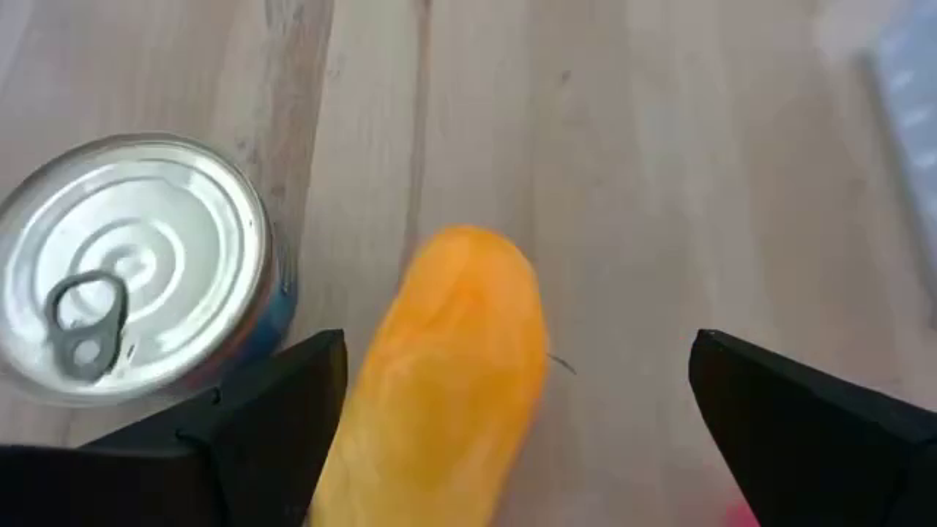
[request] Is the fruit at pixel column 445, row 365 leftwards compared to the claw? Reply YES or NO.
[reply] YES
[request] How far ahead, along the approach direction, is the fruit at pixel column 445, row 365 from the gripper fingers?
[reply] 2.3 centimeters
